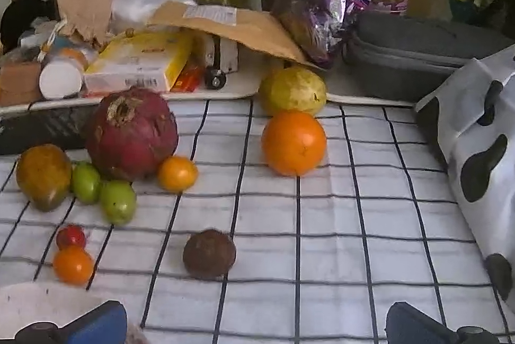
Query: To move the empty white floral plate at column 14, row 308 to the centre of the picture, should it be slid right or left?
Result: right
Query: From the camera's view, which side of the orange tomato at column 73, row 264 faces away from the dark passion fruit at column 209, row 254, right or left, so a sideways reach there won't hit the dark passion fruit at column 209, row 254?
Result: left
Query: To grab the orange tomato at column 73, row 264 from the side while staying clear of the dark passion fruit at column 209, row 254, approach from its right or left side, camera's view?
Result: left
